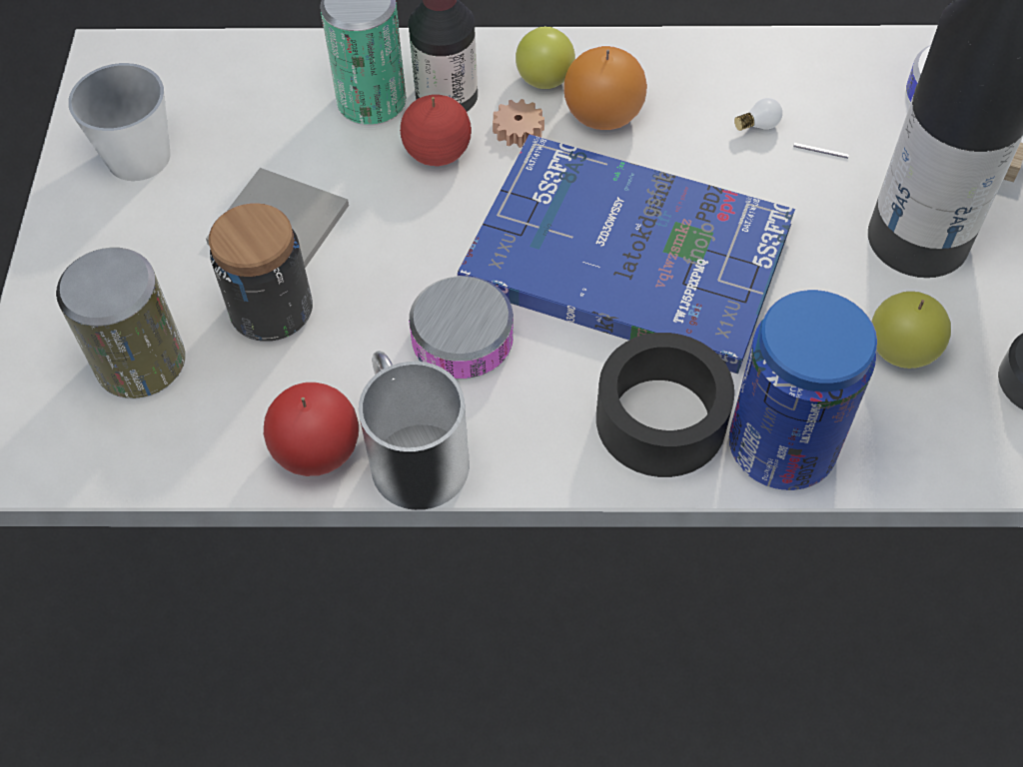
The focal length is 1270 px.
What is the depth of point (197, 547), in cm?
175.8
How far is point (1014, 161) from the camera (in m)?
1.134
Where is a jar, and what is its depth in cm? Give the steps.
Position in the image: (260, 272)
Endpoints: (239, 206), (283, 338)
Size in the image = sqrt((283 - 239)^2 + (338 - 206)^2) = 139 px
Physical size ≈ 11.4 cm
Distance from the camera = focal length * physical size / size in the image = 1270 * 11.4 / 139 = 104.2 cm
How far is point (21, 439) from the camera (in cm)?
101.1
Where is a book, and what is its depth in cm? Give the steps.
Position in the image: (629, 248)
Endpoints: (491, 206), (766, 291)
Size in the image = sqrt((766 - 491)^2 + (291 - 206)^2) = 288 px
Physical size ≈ 24.7 cm
Distance from the camera = focal length * physical size / size in the image = 1270 * 24.7 / 288 = 108.9 cm
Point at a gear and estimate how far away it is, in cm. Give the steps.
Position in the image: (517, 122)
Endpoints: (493, 123), (543, 123)
Size in the image = 543 - 493 = 50 px
Physical size ≈ 4.7 cm
Distance from the camera = focal length * physical size / size in the image = 1270 * 4.7 / 50 = 119.4 cm
